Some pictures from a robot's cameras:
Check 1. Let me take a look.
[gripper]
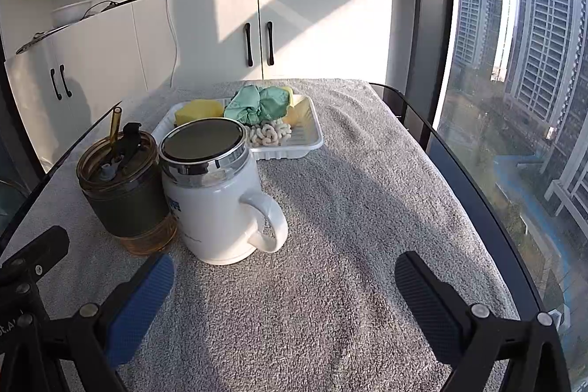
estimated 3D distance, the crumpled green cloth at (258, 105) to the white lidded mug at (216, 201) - 9.0 in.
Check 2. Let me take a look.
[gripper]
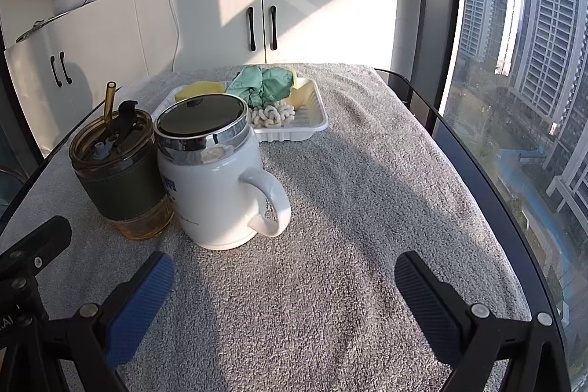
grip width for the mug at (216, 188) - 3.1 in.
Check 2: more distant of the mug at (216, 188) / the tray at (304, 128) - The tray.
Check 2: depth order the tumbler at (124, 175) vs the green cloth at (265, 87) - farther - The green cloth.
